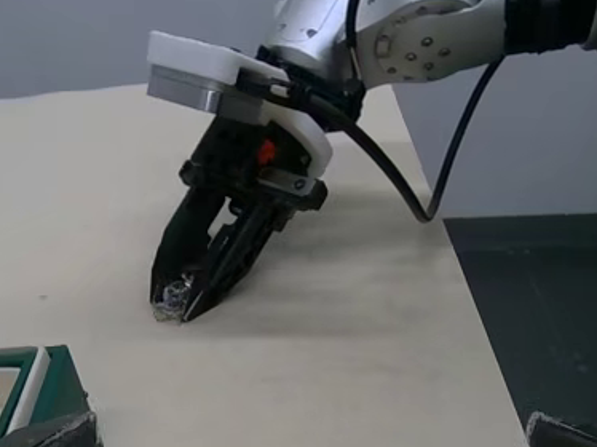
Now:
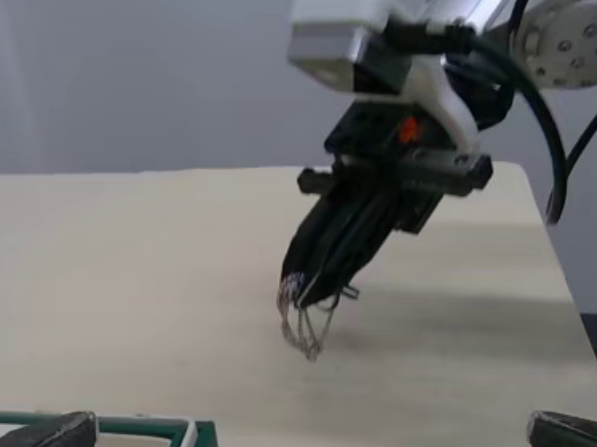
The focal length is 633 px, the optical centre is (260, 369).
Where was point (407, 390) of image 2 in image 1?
[274, 297]
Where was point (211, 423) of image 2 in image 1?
[64, 347]
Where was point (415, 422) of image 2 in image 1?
[283, 327]
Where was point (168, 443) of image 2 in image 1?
[17, 372]
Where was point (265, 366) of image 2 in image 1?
[132, 290]
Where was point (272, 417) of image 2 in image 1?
[140, 339]
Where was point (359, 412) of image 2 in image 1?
[228, 324]
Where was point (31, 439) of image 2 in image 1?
on the gripper
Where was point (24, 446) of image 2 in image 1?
on the gripper
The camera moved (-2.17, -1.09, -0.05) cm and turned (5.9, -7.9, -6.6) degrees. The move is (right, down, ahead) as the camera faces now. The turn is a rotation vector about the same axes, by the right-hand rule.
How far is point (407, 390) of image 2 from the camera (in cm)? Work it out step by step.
Match in image 1: (274, 297)
Lens distortion: small
Corrected for the turn = (274, 297) rotated by (-5.9, 7.9, 6.6) degrees = (366, 369)
Disparity in x = 366 − 407 = -41 px
Pixels from centre = 366 − 260 = 106 px
Depth = (focal length × move right − pixels from centre × move ahead) / disparity = (633 × (-2.17) − 106 × (-0.05)) / (-41) = (-1373.61 − (-5.3)) / (-41) = -1368.31 / (-41) = 33.4 cm
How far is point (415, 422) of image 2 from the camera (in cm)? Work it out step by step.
Match in image 1: (283, 327)
Lens distortion: small
Corrected for the turn = (283, 327) rotated by (-5.9, 7.9, 6.6) degrees = (372, 400)
Disparity in x = 372 − 415 = -43 px
Pixels from centre = 372 − 260 = 112 px
Depth = (focal length × move right − pixels from centre × move ahead) / disparity = (633 × (-2.17) − 112 × (-0.05)) / (-43) = (-1373.61 − (-5.6)) / (-43) = -1368.01 / (-43) = 31.8 cm
